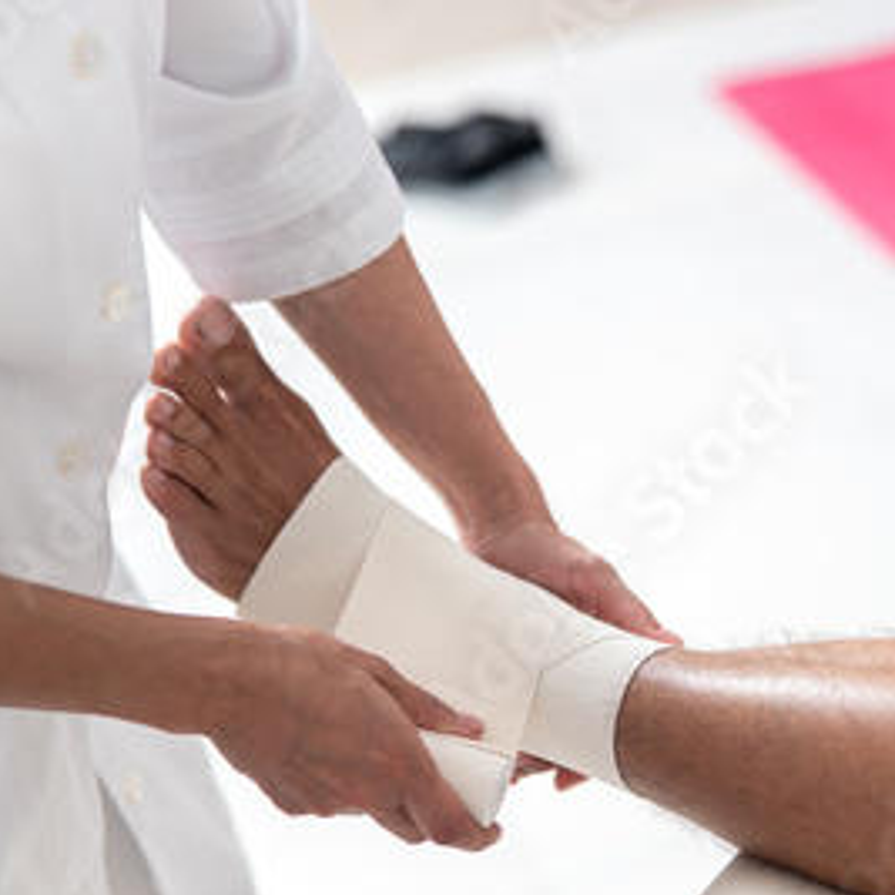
Input: Teleop here, how wide is the elastic bandage so I can set the jaws in centimetres? Write numbers in words.
Output: Eight centimetres.
